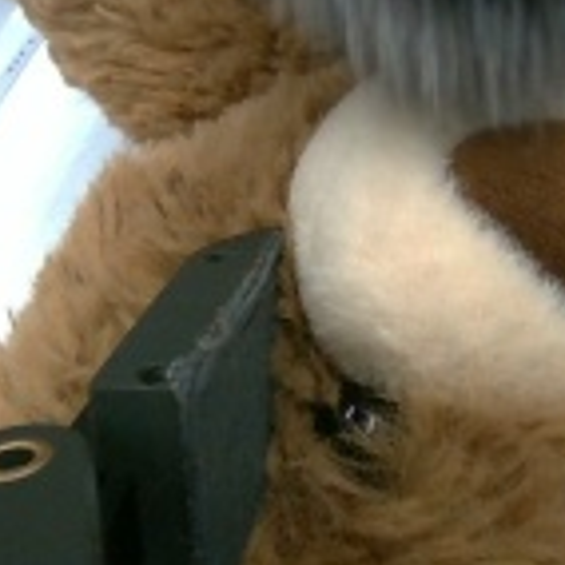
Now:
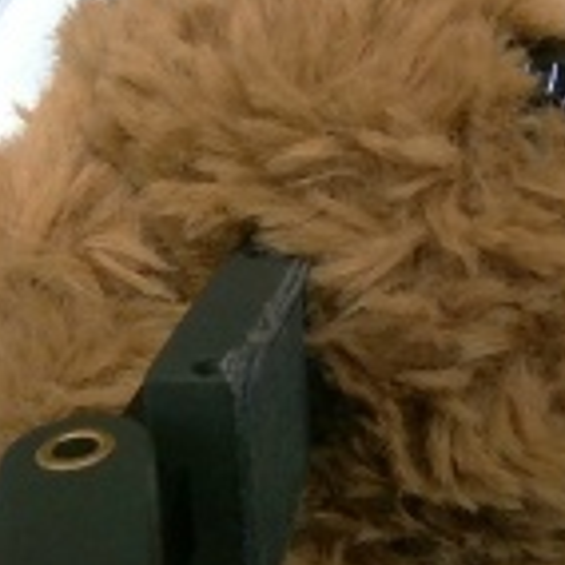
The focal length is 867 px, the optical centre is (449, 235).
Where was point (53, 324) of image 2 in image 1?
hidden
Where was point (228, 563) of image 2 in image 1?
on the gripper
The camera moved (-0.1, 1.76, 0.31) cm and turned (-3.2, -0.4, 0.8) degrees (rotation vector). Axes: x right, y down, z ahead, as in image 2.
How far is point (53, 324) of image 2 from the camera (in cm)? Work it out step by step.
In image 1: hidden, so can't triangulate
Estimated depth ≈ 8.9 cm
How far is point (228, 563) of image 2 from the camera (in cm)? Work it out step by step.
In image 1: it moves with the camera, so can't triangulate
Estimated depth ≈ 6.9 cm
